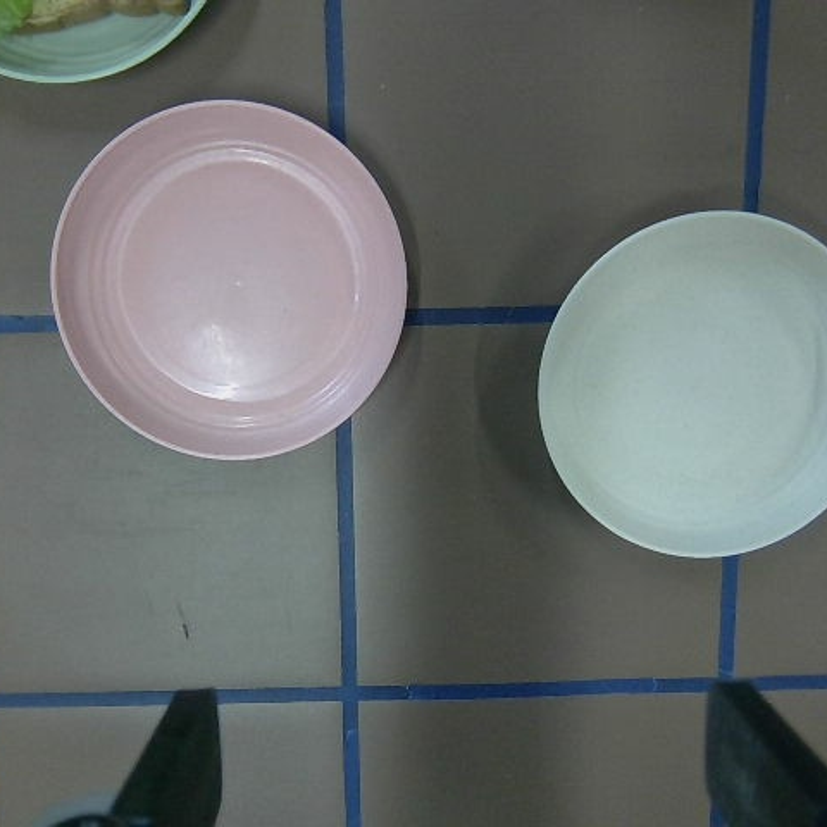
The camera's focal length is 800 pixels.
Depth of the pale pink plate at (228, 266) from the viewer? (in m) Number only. 0.472
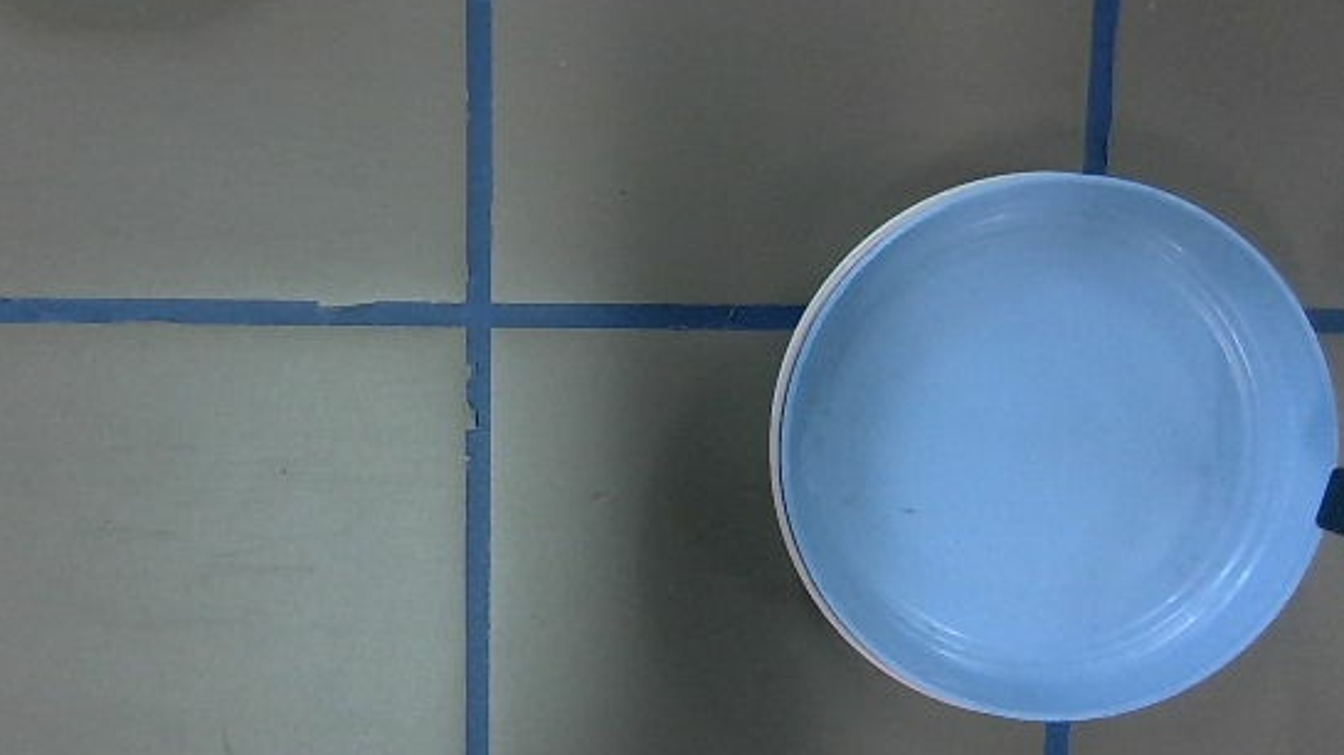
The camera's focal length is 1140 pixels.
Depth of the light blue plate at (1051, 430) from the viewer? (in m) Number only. 0.456
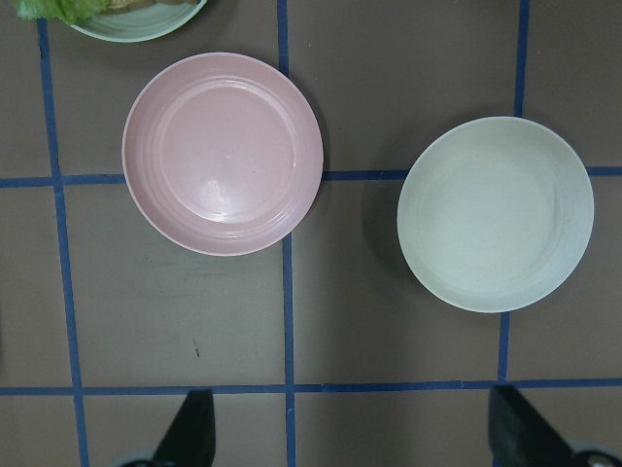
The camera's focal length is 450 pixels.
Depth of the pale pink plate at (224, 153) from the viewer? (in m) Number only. 0.473
